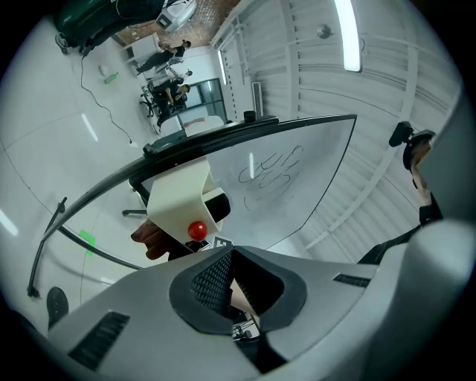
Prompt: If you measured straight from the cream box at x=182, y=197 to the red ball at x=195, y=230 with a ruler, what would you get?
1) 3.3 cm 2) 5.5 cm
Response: 2)

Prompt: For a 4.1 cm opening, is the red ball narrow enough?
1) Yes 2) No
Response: 1)

